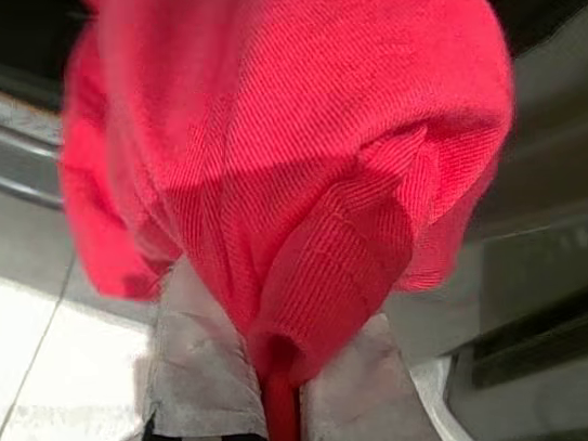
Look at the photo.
depth order the point at 52,41 vs the point at 106,312 - farther ... the point at 106,312
d(the point at 56,259, the point at 52,41) ... 9 inches
more distant: the point at 40,34 or the point at 56,259 ... the point at 56,259
d(the point at 40,34, the point at 106,312) ... 15 inches
